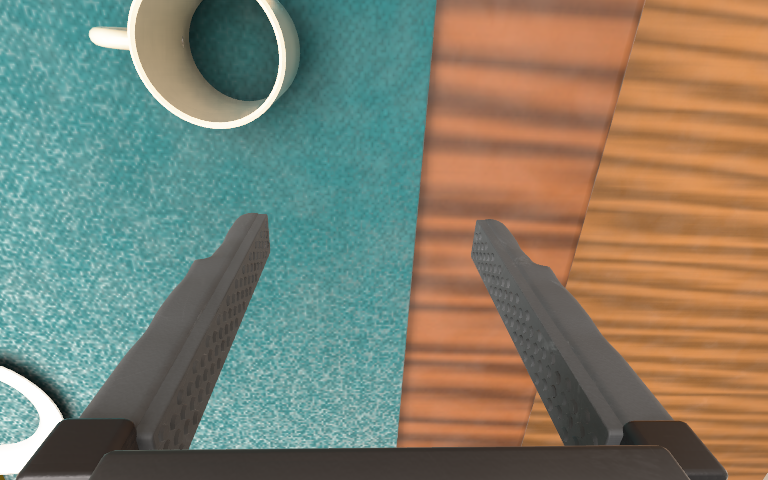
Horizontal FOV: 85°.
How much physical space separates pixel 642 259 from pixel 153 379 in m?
0.81

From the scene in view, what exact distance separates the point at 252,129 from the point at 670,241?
705 millimetres

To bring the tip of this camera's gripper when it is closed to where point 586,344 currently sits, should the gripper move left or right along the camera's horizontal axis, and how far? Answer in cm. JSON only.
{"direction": "right", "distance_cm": 5.2}

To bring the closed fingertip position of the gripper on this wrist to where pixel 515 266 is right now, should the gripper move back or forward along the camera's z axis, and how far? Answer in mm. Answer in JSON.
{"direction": "back", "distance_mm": 35}

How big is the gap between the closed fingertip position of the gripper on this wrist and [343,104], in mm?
207

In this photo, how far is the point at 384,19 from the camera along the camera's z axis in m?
0.32

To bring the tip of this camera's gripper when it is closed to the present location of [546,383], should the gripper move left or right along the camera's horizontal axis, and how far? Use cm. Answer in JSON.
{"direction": "right", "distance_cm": 4.4}

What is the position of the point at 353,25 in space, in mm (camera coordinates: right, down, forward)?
(-23, -161, 318)

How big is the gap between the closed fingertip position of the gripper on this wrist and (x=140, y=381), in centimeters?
10.1

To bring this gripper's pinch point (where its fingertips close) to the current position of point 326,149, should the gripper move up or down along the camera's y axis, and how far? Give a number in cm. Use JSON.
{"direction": "up", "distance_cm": 7.5}

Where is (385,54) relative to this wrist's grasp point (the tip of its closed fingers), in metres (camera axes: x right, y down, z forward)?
(0.006, -0.142, 0.159)

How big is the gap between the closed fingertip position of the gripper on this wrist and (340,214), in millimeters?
220

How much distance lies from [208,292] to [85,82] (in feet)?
1.03

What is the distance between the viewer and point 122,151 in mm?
350

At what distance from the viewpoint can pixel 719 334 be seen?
0.81 meters

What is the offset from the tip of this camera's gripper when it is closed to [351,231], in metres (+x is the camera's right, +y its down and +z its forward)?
(-0.026, -0.006, 0.224)

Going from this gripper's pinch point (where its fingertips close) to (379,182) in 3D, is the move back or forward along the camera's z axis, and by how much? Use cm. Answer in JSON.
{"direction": "forward", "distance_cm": 20.4}

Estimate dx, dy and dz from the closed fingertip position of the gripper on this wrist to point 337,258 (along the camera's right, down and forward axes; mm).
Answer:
(-40, 19, 236)

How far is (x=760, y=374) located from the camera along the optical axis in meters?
0.86

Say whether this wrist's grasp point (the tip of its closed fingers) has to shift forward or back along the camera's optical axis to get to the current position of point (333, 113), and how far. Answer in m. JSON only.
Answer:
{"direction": "forward", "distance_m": 0.177}
